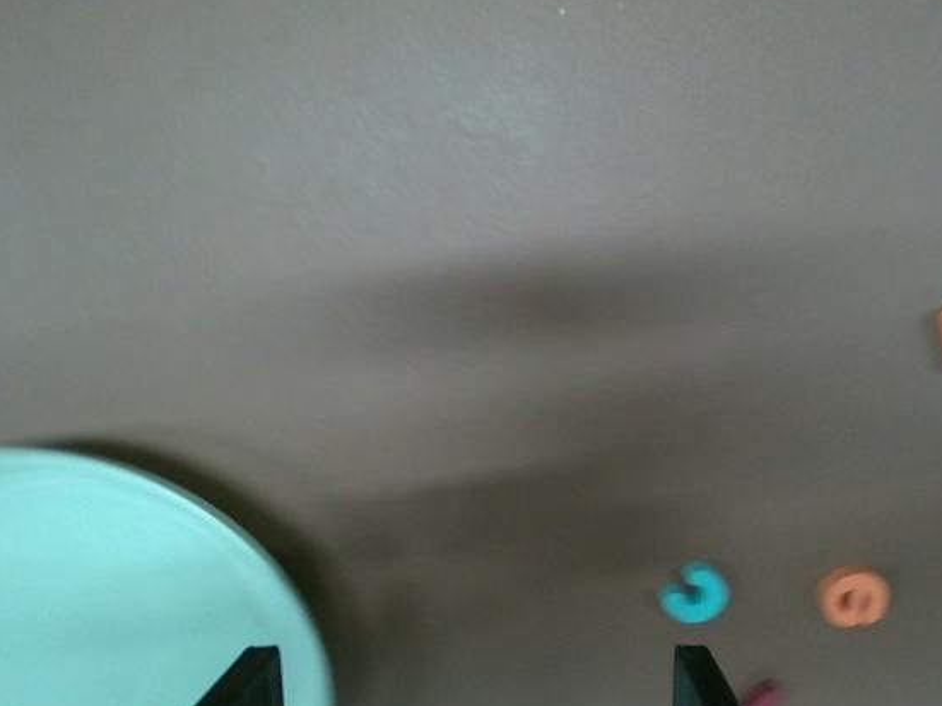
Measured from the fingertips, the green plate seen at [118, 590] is 18.5 centimeters away.
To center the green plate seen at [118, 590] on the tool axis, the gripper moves 15.3 centimeters to the left and 2.0 centimeters down.
